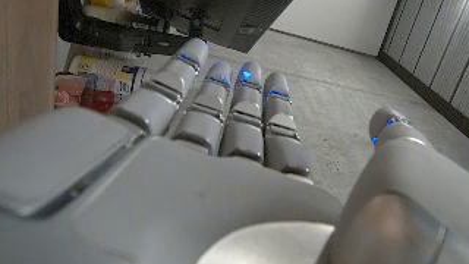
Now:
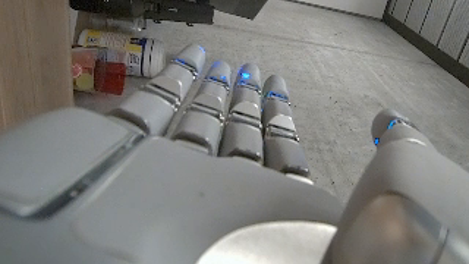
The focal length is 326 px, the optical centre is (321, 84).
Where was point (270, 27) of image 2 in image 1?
[265, 59]
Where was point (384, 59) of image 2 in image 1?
[377, 97]
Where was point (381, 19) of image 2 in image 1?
[377, 57]
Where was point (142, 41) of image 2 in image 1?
[134, 70]
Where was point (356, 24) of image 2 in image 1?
[352, 60]
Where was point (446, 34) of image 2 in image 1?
[439, 75]
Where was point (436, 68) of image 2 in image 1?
[428, 108]
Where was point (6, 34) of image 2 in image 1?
out of view
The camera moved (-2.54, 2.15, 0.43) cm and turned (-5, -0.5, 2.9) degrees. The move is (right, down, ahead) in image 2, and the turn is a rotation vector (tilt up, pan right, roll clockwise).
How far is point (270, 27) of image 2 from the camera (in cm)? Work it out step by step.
In image 1: (265, 59)
Lens distortion: small
Without the rotation = (265, 59) rotated by (5, 0.5, -2.9) degrees = (265, 33)
Parallax in y = 33 − 27 = 6 px, too small to triangulate
Depth by eye ≈ 185.0 cm
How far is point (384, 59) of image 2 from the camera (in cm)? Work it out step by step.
In image 1: (377, 97)
Lens distortion: small
Without the rotation = (377, 97) rotated by (5, 0.5, -2.9) degrees = (380, 66)
Parallax in y = 66 − 59 = 7 px, too small to triangulate
Depth by eye ≈ 189.2 cm
